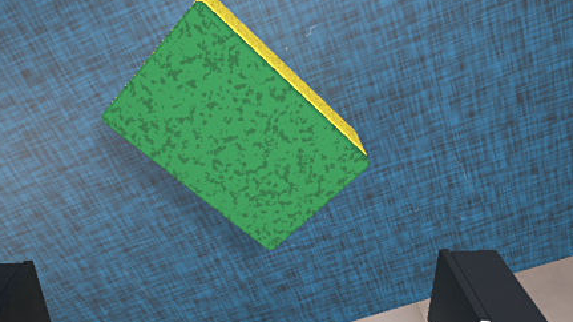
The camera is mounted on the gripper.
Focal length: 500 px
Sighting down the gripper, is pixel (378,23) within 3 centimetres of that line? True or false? false
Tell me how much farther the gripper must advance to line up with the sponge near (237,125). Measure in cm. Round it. The sponge near (237,125): 11 centimetres.
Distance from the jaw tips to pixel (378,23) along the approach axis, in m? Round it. Around 0.15 metres to go.
